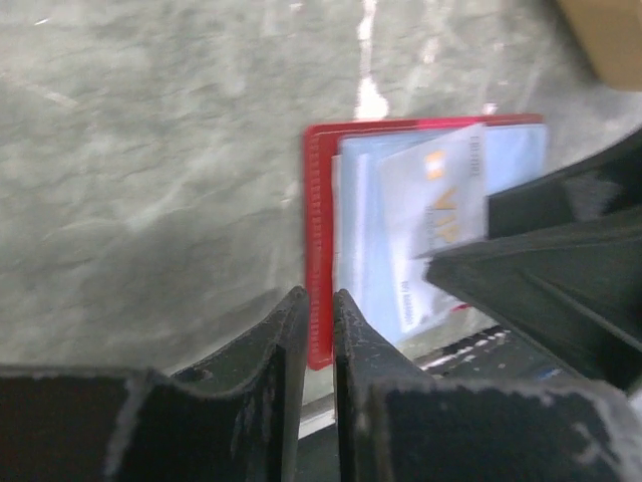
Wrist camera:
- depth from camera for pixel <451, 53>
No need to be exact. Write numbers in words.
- Nineteen centimetres
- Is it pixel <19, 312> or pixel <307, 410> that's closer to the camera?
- Pixel <19, 312>
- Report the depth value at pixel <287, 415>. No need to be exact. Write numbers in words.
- Ten centimetres
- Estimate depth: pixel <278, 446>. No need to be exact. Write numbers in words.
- Eight centimetres
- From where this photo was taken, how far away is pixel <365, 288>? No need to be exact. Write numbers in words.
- Eighteen centimetres
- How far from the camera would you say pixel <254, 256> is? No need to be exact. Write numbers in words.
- Sixteen centimetres
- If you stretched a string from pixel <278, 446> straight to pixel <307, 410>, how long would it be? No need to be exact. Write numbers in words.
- Twelve centimetres
